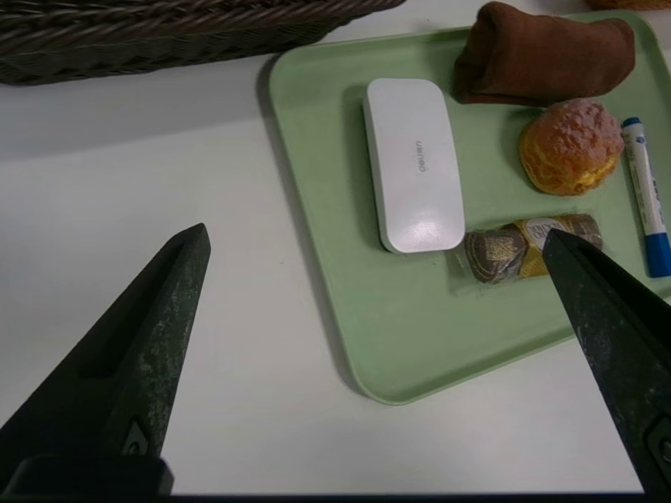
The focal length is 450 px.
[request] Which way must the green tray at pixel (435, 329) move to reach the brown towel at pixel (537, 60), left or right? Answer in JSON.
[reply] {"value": "right"}
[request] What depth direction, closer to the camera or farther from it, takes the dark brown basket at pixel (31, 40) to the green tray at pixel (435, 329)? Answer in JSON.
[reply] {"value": "farther"}
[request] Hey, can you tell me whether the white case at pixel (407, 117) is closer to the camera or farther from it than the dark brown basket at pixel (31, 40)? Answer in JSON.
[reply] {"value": "farther"}
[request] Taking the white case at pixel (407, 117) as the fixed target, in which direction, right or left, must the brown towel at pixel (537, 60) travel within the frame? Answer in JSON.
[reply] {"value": "left"}
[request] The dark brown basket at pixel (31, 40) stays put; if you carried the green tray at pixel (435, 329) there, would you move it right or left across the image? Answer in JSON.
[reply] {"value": "left"}
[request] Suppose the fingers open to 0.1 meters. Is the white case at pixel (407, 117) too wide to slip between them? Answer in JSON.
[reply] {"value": false}
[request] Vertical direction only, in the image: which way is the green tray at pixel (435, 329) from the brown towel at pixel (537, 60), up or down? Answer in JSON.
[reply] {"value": "down"}
